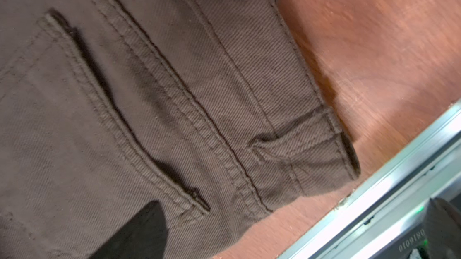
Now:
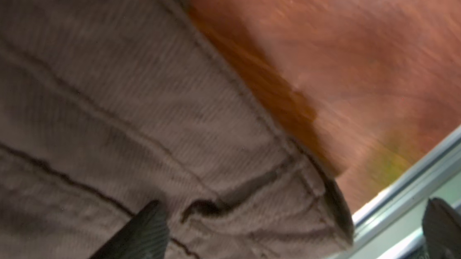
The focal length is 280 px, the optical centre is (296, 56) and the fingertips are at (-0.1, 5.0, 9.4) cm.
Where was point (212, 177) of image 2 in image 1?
[273, 113]
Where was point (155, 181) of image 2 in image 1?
[239, 111]
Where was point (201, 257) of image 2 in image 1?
[254, 182]
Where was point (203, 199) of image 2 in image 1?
[264, 132]
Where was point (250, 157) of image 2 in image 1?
[298, 102]
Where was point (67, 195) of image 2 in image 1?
[192, 109]
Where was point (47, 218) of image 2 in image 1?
[178, 122]
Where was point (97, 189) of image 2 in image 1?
[207, 110]
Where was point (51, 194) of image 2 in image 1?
[185, 105]
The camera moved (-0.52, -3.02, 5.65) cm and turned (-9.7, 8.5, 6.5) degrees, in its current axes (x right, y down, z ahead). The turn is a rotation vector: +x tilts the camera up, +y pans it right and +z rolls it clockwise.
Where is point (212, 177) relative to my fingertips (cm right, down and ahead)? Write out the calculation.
Match in image 1: (273, 113)
Lens distortion: small
Corrected for the turn = (273, 113) rotated by (9.7, -8.5, -6.5) degrees = (235, 70)
Parallax in y = 70 - 177 = -107 px
Pixels from centre = 70 - 56 = 14 px
Depth = (focal length * move down - pixels from centre * move ahead) / parallax = (280 * (-3.02) - 14 * 5.65) / (-107) = (-845.6 - 79.1) / (-107) = -924.7 / (-107) = 8.6 cm
Right of the camera ~ -2.6 cm
Down from the camera ~ 3.5 cm
From the fingertips = (right, down, depth) - fingertips = (-2.6, 3.5, 8.6) - (-0.1, 5.0, 9.4) = (-2.5, -1.5, -0.8) cm
Between the fingers? maybe
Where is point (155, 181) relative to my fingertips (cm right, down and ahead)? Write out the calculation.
Match in image 1: (239, 111)
Lens distortion: small
Corrected for the turn = (239, 111) rotated by (9.7, -8.5, -6.5) degrees = (200, 73)
Parallax in y = 73 - 181 = -108 px
Pixels from centre = 73 - 56 = 17 px
Depth = (focal length * move down - pixels from centre * move ahead) / parallax = (280 * (-3.02) - 17 * 5.65) / (-108) = (-845.6 - 96.05) / (-108) = -941.65 / (-108) = 8.7 cm
Right of the camera ~ -4.4 cm
Down from the camera ~ 3.6 cm
From the fingertips = (right, down, depth) - fingertips = (-4.4, 3.6, 8.7) - (-0.1, 5.0, 9.4) = (-4.3, -1.4, -0.7) cm
Between the fingers? maybe
